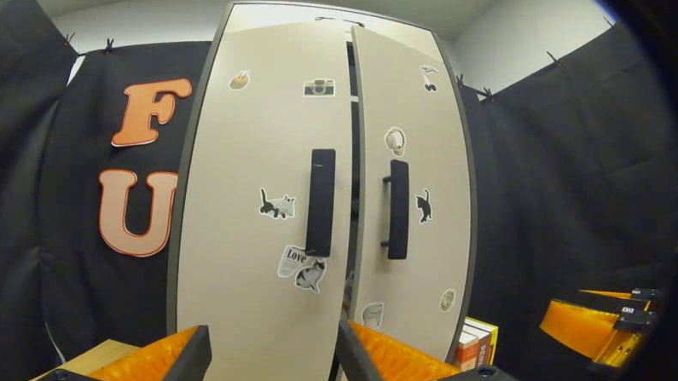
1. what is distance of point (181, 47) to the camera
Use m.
about 0.856 meters
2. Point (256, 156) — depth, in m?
about 0.355 meters
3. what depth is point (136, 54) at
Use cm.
about 79.7 centimeters
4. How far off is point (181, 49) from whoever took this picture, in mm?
about 854 millimeters
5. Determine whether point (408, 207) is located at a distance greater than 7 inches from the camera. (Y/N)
Y
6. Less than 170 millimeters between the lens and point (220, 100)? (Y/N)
N
